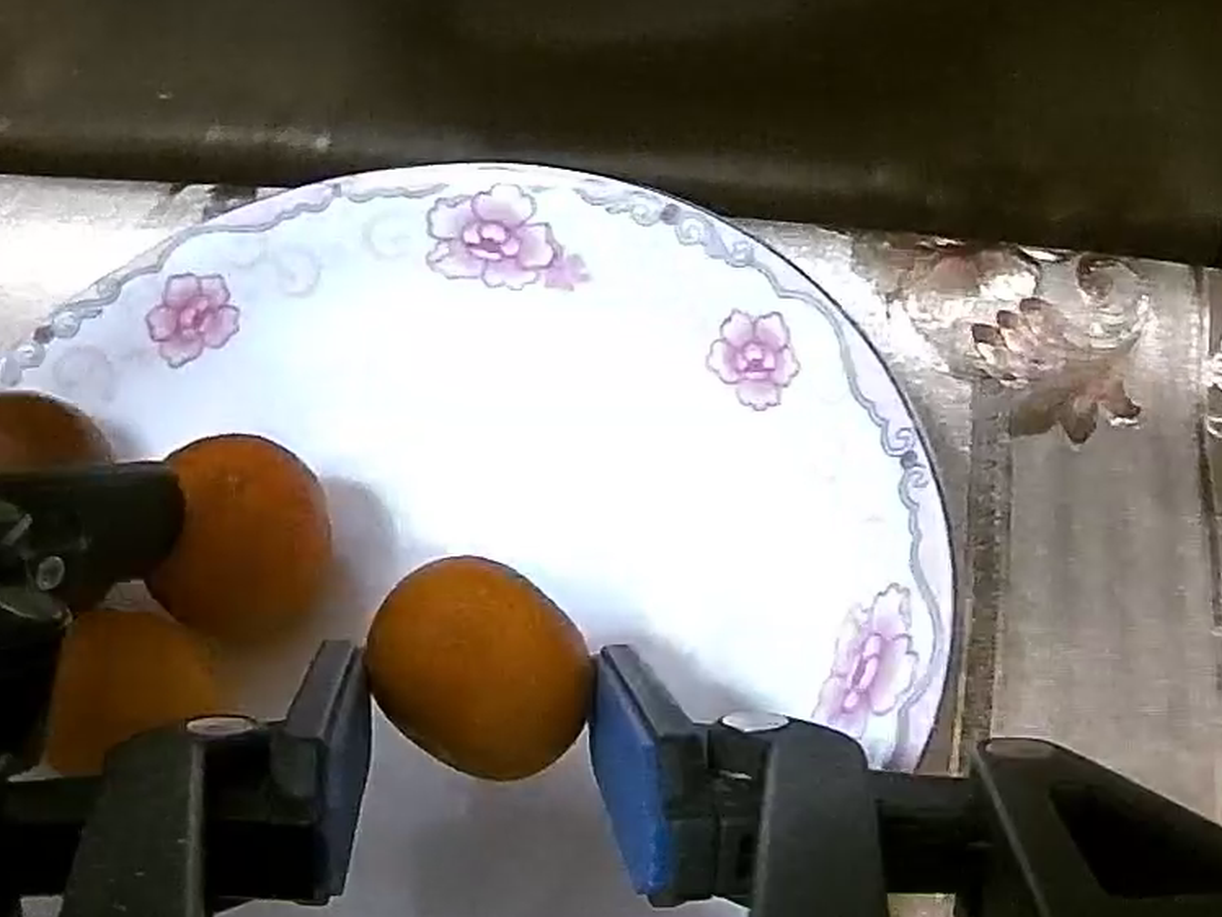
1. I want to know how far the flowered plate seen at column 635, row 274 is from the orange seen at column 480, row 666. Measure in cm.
10.7
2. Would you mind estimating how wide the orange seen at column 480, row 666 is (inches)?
1.1
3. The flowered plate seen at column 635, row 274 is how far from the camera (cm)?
22.2
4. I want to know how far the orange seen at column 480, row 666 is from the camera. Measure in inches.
5.2
